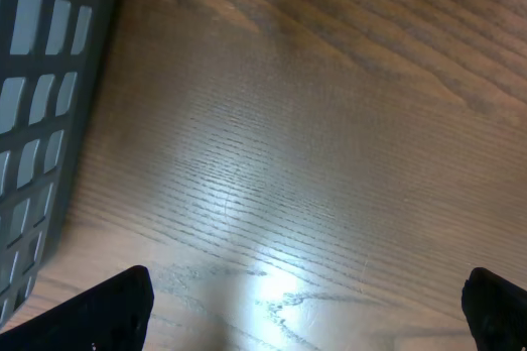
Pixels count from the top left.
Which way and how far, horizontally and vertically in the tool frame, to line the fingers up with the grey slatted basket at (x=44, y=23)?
left by 115 millimeters / up by 67 millimeters
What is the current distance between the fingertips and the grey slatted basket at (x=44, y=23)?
158 millimeters
